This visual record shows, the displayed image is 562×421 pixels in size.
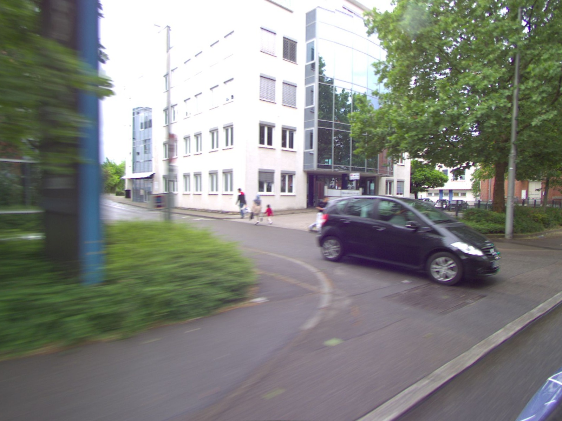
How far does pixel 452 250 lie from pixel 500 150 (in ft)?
33.0

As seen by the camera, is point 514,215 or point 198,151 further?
point 198,151

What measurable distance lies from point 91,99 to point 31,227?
32.0ft

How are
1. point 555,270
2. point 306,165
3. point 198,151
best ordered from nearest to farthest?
point 555,270 → point 306,165 → point 198,151

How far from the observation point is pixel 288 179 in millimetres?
28743

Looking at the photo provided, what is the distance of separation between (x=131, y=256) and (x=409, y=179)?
36639 mm

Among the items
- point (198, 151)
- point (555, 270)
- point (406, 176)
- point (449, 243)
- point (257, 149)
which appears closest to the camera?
point (449, 243)

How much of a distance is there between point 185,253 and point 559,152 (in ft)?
63.3

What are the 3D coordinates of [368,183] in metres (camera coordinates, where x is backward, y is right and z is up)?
(-35.27, 8.81, 2.63)

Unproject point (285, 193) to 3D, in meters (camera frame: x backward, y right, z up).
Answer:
(-26.31, 0.34, 1.20)

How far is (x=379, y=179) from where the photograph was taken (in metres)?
34.3

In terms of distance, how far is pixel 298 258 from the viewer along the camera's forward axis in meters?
8.29

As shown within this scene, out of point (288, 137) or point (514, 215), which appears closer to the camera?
point (514, 215)

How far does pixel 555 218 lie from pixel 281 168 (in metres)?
18.1

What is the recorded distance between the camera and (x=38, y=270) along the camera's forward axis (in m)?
4.66

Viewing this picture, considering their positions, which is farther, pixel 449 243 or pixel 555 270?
pixel 555 270

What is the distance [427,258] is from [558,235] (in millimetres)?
14277

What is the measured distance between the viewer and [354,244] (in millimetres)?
7765

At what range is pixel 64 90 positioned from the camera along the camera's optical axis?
10.9ft

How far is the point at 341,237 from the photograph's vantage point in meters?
8.05

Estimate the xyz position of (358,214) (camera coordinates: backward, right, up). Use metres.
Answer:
(-7.88, 1.75, -0.09)

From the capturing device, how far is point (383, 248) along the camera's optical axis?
287 inches

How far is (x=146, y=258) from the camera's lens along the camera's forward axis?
492 centimetres
